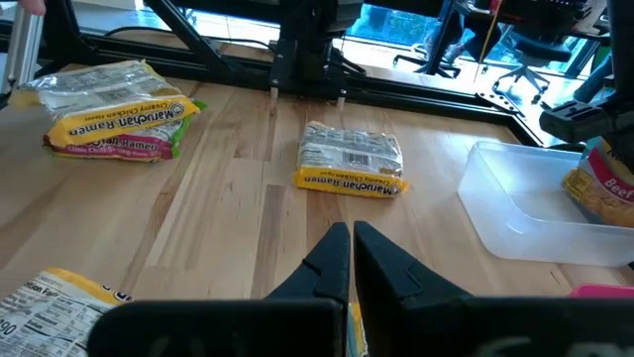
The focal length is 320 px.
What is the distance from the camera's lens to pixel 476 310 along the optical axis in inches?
1.41

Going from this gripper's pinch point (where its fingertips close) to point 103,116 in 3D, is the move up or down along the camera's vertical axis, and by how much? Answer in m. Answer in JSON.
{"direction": "up", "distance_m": 0.077}

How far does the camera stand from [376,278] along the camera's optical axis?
73 mm

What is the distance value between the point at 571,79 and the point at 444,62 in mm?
1477

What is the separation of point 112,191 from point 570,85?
4.030 metres

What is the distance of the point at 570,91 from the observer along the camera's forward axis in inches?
121.11

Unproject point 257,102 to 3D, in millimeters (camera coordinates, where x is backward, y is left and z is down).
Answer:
(-485, 100, -116)

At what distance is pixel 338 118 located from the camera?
1.615 feet

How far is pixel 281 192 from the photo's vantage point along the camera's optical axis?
34.8 centimetres

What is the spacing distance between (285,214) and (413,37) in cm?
350.8

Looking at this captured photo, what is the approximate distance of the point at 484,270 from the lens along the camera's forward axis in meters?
0.316

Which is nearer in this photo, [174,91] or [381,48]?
[174,91]

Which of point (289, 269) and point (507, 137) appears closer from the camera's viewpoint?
point (289, 269)

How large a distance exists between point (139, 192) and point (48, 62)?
31.2 centimetres

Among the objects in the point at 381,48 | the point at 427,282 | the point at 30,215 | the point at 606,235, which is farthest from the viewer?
the point at 381,48

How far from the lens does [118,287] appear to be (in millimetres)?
240

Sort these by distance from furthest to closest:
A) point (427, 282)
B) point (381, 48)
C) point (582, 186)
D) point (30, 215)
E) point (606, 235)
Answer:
point (381, 48) → point (582, 186) → point (606, 235) → point (30, 215) → point (427, 282)

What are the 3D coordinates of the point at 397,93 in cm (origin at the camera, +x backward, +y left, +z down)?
(-57.7, -13.4, -15.5)

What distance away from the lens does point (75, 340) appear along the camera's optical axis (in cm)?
18.4

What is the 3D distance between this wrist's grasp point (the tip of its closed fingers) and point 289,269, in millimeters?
184

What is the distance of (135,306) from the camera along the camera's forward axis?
0.115 feet

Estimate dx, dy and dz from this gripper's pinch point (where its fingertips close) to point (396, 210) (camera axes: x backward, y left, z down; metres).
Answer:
(-0.250, -0.072, 0.016)

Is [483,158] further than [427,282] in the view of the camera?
Yes

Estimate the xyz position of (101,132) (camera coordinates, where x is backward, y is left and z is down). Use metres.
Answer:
(-0.300, 0.209, -0.045)

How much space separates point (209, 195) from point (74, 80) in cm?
17.6

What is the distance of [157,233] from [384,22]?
353.1cm

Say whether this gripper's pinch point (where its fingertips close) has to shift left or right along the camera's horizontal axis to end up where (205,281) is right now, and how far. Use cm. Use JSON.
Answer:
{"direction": "left", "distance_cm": 10.5}
